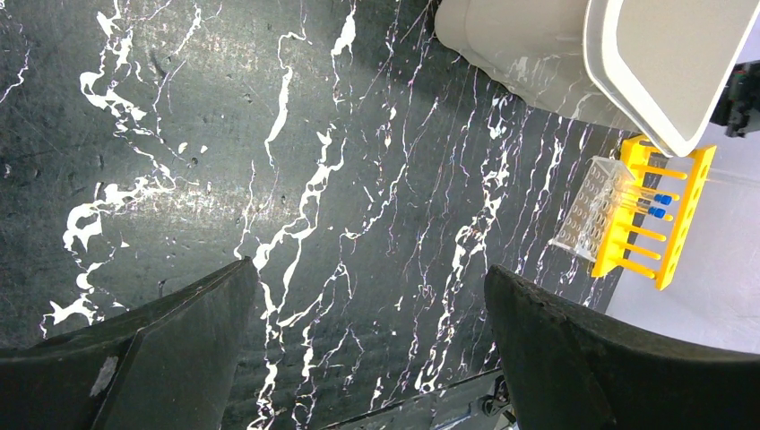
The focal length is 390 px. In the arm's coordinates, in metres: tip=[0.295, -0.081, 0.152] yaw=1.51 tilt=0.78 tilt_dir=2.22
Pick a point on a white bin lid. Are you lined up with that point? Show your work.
White bin lid: pixel (660, 45)
Where the gripper would land if lowered straight down: (243, 180)
Gap right in the picture ≈ 0.341 m
Gap up in the picture ≈ 0.083 m
Picture right, in the arm's axes = (cos(yaw), sin(yaw)) = (cos(1.51), sin(1.51)) = (0.061, 0.998)
Picture up, in the arm's axes = (-sin(yaw), cos(yaw)) = (-0.998, 0.061)
Move = gap right × picture right + gap up × picture up = 0.341 × (0.061, 0.998) + 0.083 × (-0.998, 0.061) = (-0.062, 0.345) m
Goal = tip + move = (0.295, -0.081) + (-0.062, 0.345) = (0.233, 0.264) m
Distance to move = √((-0.062)² + 0.345²) = 0.351 m
Lined up (within 0.02 m)? 0.351 ≥ 0.02, so no
